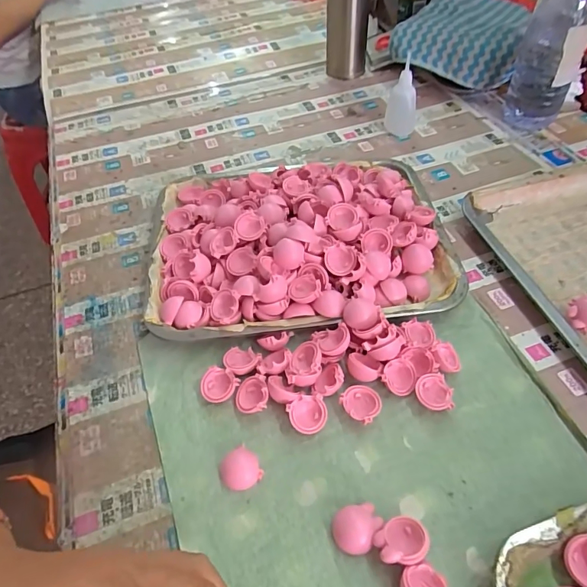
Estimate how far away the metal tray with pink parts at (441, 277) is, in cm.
46.2
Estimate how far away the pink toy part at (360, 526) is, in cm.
30.1
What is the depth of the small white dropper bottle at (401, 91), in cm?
59.6
